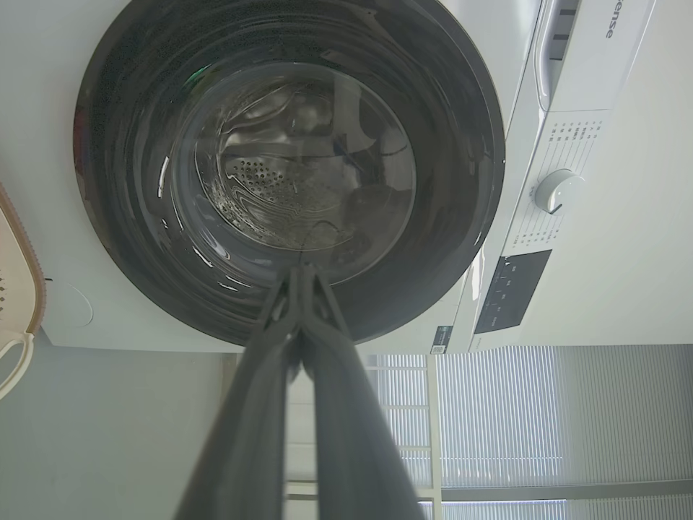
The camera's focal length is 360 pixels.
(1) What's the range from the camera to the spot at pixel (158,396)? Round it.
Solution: Around 105 centimeters
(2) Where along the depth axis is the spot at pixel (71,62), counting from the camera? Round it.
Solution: Around 35 centimeters
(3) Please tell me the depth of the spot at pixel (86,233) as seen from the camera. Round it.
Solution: Around 46 centimeters
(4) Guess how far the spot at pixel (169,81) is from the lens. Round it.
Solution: Around 35 centimeters
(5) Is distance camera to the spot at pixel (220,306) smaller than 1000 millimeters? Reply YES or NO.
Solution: YES
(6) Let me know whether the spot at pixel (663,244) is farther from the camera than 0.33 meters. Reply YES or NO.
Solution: YES
